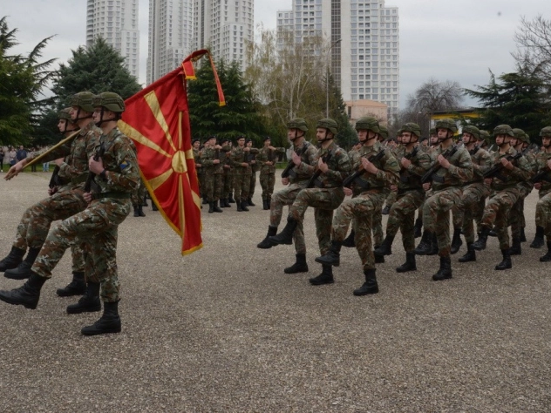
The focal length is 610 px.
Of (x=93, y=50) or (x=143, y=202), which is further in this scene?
(x=93, y=50)

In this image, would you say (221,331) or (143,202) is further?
(143,202)

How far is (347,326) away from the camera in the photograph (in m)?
5.63

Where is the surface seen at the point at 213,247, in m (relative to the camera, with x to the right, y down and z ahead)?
(-1.05, 0.69, 10.27)

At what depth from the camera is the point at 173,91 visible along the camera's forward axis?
7000 mm

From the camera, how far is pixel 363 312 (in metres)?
6.15

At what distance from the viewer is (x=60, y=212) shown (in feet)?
21.1

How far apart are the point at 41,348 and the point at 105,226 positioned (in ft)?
3.72

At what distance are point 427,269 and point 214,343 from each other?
4.38 meters

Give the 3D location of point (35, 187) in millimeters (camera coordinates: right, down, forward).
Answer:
(-9692, -757, 24653)

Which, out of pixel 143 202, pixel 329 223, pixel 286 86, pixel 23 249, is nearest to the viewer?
pixel 23 249

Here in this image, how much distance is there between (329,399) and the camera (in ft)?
13.0

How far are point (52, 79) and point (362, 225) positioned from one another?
145 ft

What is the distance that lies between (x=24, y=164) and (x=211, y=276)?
2.63 meters

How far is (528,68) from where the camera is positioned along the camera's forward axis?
1305 inches

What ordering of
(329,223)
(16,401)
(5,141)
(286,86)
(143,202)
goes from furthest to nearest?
(286,86)
(5,141)
(143,202)
(329,223)
(16,401)

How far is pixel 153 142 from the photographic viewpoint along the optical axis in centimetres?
683

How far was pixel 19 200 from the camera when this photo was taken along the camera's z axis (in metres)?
18.5

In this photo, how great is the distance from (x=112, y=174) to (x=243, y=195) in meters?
11.3

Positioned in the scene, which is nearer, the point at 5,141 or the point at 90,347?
the point at 90,347

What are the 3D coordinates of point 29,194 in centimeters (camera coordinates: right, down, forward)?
(-844, -40, 2094)

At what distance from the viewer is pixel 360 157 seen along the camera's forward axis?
7607mm

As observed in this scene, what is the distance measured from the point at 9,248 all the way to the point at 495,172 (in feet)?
25.7
